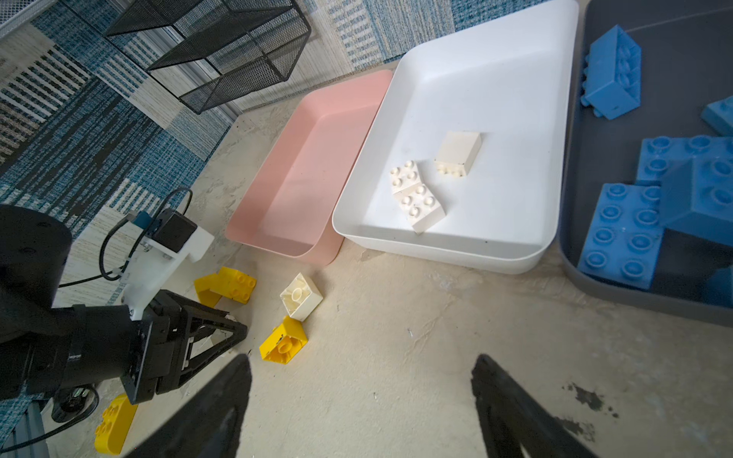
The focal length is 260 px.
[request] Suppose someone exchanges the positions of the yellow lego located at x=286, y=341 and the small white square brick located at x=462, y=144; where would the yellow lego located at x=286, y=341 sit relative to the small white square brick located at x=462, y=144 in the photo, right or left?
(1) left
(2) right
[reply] (2) right
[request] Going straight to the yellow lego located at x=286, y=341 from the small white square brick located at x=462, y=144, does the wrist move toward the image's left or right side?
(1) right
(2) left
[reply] (2) left
